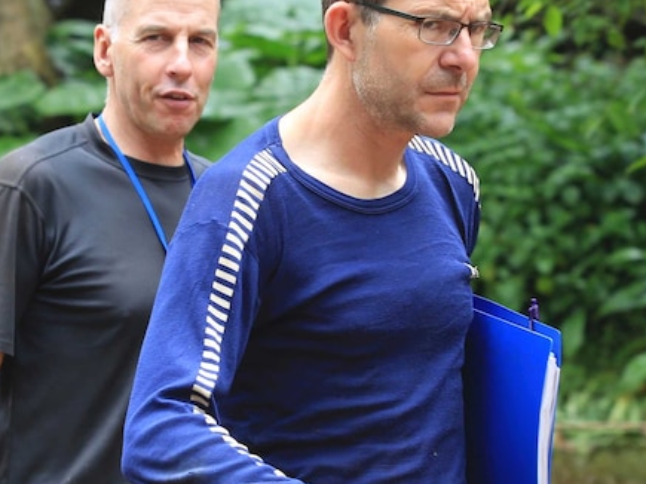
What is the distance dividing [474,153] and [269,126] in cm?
749

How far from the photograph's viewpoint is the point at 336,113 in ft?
7.37

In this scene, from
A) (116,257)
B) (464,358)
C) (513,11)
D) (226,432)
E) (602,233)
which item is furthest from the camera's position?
(602,233)

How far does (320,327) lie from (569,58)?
359 inches

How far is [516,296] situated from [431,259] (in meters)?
7.11

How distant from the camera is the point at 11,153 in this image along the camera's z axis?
3126 mm

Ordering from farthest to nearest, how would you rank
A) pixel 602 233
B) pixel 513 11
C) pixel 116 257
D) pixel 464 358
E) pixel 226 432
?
1. pixel 602 233
2. pixel 513 11
3. pixel 116 257
4. pixel 464 358
5. pixel 226 432

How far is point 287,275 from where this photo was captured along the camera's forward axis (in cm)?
213

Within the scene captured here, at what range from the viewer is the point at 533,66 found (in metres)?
10.2

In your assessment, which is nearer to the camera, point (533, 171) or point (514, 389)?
point (514, 389)

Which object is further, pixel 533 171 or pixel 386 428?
pixel 533 171

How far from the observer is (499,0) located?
4.99 metres

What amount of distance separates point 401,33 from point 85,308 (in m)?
1.10

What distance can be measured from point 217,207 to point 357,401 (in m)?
0.34

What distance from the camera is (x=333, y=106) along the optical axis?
7.37 ft

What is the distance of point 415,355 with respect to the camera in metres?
2.20

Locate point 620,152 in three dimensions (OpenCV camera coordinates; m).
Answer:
(1.84, -0.56, 9.53)

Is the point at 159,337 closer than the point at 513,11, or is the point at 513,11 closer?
the point at 159,337

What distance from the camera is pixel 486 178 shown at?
963cm

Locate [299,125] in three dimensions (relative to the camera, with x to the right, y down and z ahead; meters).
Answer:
(-0.04, -0.17, 2.27)

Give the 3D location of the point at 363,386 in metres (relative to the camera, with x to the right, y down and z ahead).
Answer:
(0.06, 0.21, 2.17)

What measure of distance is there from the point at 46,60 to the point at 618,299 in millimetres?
4343

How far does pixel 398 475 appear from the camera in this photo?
7.14 feet
